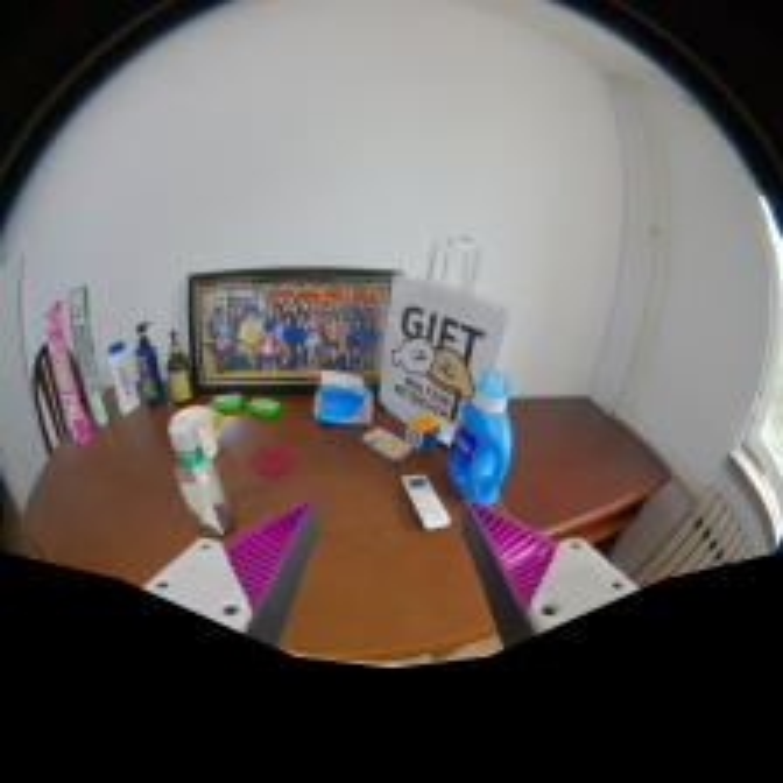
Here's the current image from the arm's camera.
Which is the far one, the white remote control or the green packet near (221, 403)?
green packet
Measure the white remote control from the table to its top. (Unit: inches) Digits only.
1
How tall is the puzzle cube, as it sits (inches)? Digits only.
2
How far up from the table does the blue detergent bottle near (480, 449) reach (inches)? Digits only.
9
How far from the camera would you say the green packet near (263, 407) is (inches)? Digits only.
28
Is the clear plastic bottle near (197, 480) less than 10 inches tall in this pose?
Yes.
